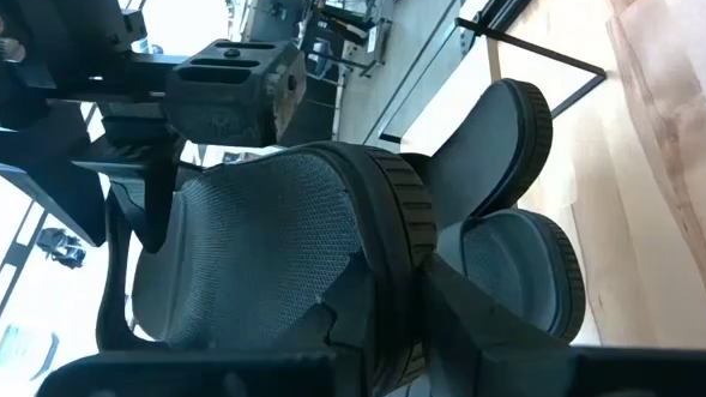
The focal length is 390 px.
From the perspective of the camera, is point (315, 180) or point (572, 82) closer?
point (315, 180)

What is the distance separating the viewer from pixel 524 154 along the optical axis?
24.6cm

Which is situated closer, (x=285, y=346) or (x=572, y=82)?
(x=285, y=346)

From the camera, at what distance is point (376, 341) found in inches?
3.48

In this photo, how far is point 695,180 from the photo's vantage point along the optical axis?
308 millimetres

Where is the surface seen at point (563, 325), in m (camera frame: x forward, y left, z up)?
(0.198, -0.109, -0.066)

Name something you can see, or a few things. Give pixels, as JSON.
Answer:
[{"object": "mesh-textured wide strap", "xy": [270, 259]}]

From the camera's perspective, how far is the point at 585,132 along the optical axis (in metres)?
0.428

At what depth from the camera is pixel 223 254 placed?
0.505 ft

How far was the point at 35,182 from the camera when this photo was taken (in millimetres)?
161

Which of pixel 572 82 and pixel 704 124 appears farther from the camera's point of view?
pixel 572 82

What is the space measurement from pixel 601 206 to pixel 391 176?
1.213ft

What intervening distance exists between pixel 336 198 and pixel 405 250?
0.086 ft

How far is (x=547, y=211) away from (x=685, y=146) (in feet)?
0.517

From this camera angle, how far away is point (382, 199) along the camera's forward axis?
10.4cm

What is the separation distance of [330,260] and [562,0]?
1.846 feet

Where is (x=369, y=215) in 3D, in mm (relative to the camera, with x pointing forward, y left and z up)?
(101, -4, -4)

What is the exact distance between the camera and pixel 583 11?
0.471 m
